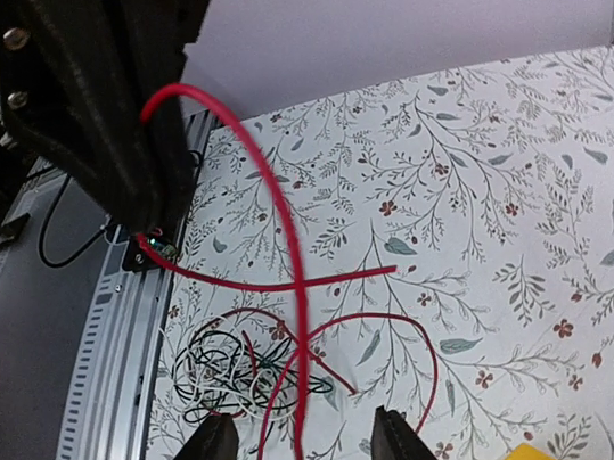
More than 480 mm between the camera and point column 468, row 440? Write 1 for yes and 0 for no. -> 0
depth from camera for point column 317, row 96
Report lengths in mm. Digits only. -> 620
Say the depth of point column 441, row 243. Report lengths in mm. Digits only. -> 348
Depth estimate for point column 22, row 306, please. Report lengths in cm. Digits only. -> 49.9
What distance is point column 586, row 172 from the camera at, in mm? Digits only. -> 334
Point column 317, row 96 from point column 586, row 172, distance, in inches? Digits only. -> 16.9
